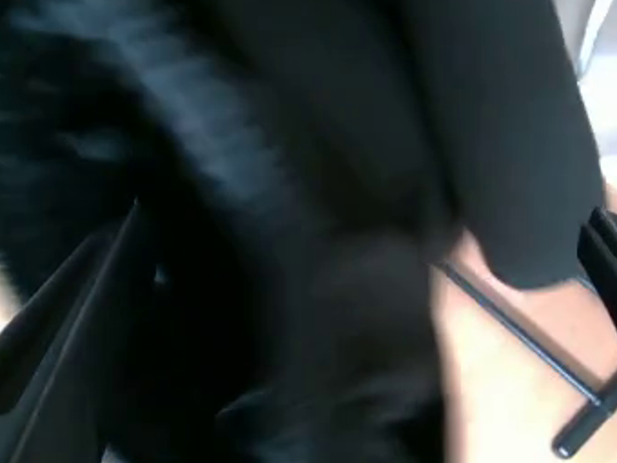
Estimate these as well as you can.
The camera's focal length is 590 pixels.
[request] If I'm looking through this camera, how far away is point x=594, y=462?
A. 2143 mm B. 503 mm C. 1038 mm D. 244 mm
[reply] C
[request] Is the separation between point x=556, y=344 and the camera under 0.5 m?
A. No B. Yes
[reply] A
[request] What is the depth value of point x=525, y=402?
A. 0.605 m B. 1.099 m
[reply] B
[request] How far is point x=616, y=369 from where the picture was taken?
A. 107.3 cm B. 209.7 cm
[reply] A
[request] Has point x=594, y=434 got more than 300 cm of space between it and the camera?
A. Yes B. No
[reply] B
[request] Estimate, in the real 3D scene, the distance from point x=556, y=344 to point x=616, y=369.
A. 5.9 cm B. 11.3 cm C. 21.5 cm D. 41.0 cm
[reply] B
